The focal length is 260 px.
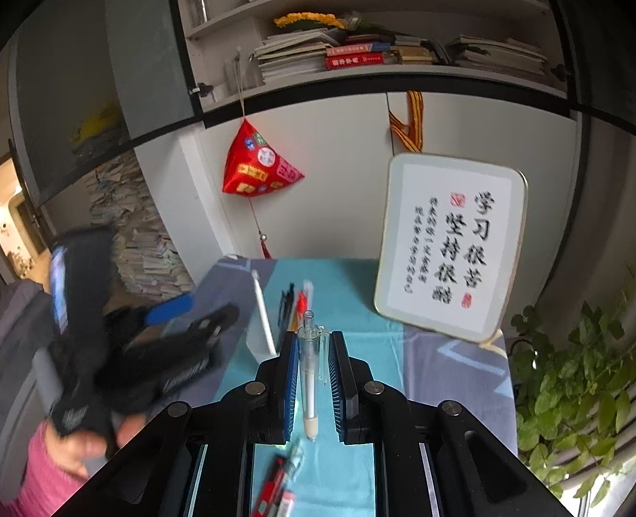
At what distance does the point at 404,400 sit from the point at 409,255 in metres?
0.29

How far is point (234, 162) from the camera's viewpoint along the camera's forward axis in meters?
0.52

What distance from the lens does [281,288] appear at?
18.54 inches

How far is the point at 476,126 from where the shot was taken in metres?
0.44

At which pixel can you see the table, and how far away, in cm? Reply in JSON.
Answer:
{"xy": [377, 342], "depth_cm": 33.9}

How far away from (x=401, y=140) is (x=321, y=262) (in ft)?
1.08

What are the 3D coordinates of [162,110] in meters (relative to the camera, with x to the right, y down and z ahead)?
(-0.437, -0.431, 0.539)

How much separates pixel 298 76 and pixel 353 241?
18.64 inches

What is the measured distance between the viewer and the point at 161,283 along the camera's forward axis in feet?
4.01

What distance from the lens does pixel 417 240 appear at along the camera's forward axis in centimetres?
32.7

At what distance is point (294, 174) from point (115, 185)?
93.4cm

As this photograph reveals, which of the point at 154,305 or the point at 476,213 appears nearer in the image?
the point at 154,305

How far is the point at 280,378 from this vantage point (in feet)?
0.27

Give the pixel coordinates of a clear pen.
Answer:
[309, 375]

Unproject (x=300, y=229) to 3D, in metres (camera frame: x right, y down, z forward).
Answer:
(-0.050, -0.085, 0.741)

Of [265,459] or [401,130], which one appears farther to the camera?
[401,130]

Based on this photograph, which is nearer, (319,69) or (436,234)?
(436,234)

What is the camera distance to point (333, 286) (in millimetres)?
453

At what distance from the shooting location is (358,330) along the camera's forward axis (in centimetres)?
36.4
